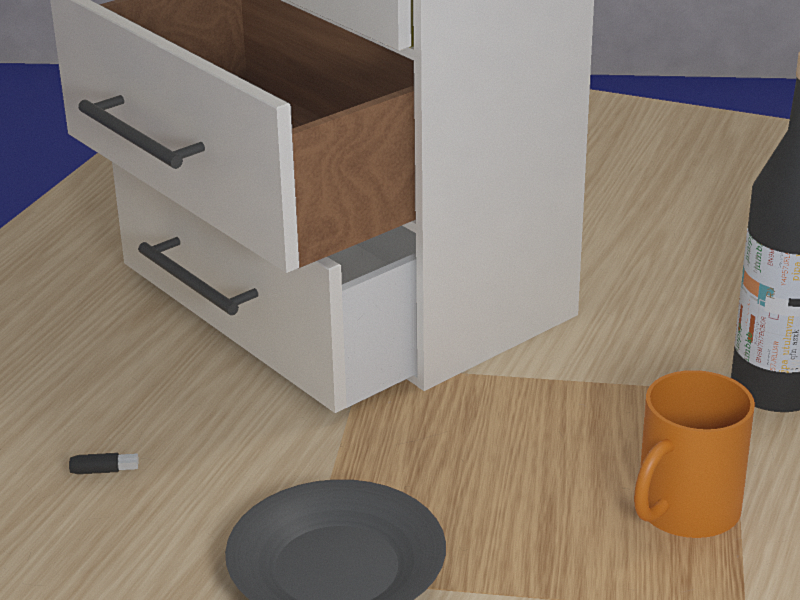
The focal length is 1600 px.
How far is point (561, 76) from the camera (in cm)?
131.4
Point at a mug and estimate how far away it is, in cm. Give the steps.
Position in the image: (693, 461)
Opposite edges: (683, 536), (704, 371)
Size in the image = sqrt((704 - 683)**2 + (536 - 371)**2) = 166 px
Real size ~ 12.5 cm
Depth = focal length * real size / size in the image = 1600 * 12.5 / 166 = 120.5 cm
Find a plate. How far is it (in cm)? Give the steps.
Position in the image: (336, 544)
Opposite edges: (228, 539), (444, 539)
Size in the image = 444 - 228 = 216 px
Real size ~ 15.7 cm
Depth = focal length * real size / size in the image = 1600 * 15.7 / 216 = 116.3 cm
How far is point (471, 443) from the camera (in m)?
1.295
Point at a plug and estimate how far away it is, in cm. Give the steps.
Position in the image: (102, 463)
Opposite edges: (69, 465), (138, 461)
Size in the image = sqrt((138 - 69)**2 + (465 - 461)**2) = 69 px
Real size ~ 5.4 cm
Depth = focal length * real size / size in the image = 1600 * 5.4 / 69 = 125.2 cm
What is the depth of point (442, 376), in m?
1.367
